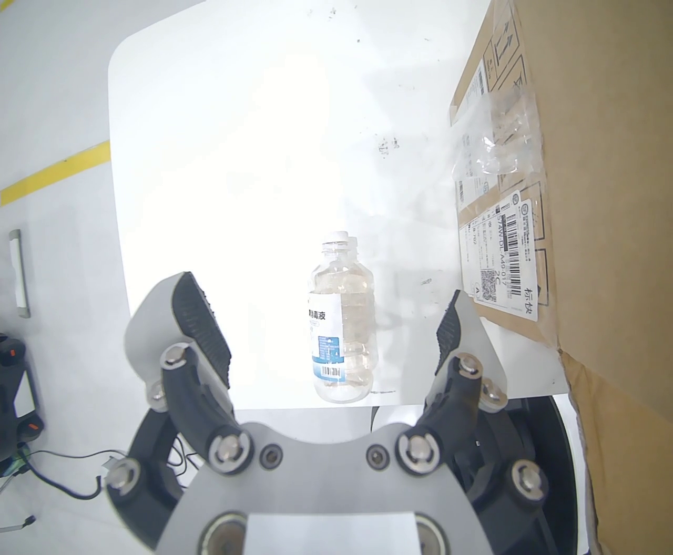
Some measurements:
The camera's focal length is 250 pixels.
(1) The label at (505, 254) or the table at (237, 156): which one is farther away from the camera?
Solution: That's the table.
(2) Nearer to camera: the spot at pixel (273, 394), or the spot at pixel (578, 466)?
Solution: Closer: the spot at pixel (273, 394)
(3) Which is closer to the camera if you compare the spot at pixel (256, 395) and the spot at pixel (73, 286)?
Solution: The spot at pixel (256, 395).
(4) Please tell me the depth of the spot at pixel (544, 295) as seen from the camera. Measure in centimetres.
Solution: About 13.8 cm.
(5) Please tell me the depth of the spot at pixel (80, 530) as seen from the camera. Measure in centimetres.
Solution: I'd estimate 121.3 cm.
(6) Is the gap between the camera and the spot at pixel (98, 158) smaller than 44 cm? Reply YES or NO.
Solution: NO.
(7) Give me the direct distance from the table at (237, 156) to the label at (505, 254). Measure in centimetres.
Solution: The distance is about 32.5 cm.
